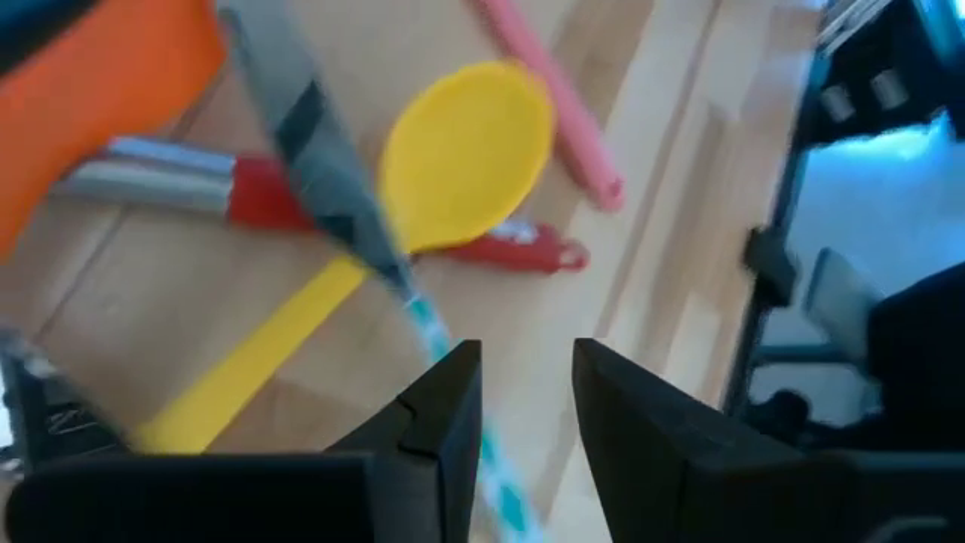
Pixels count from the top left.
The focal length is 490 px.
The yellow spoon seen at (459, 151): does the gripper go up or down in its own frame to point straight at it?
up
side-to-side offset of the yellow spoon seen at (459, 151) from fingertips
0.018 metres to the left
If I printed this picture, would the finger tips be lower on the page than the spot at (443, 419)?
no
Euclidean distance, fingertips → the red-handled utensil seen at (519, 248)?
0.068 metres
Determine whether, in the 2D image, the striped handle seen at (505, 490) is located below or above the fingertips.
below
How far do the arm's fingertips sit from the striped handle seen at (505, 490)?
0.083 metres
